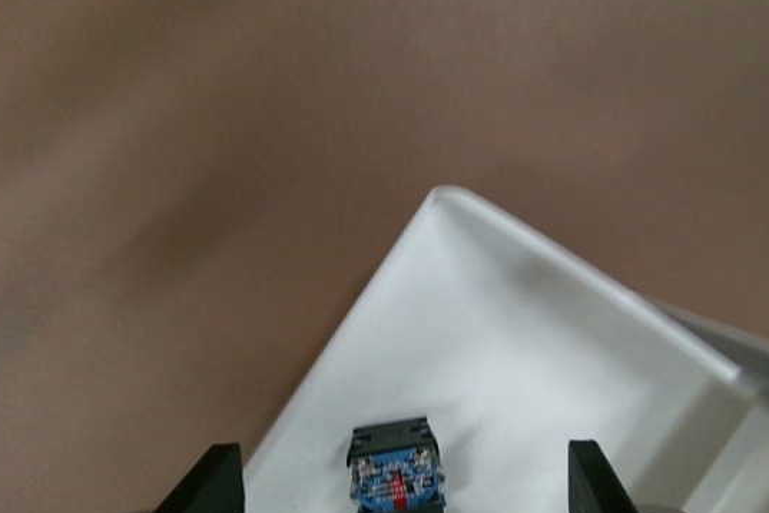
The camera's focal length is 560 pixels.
1. The button at (398, 483), left or right of the fingertips, and how much? (in centimetres)
left: 0.6cm
2. Would the button at (398, 483) remain out ahead of the end effector after it moves 9cm forward? Write 1 for yes and 0 for no.
0
3. Where is the button at (398, 483) vertically relative to where my hand is pointing, in the wrist camera image? (in centimetres)
down: 4.4cm
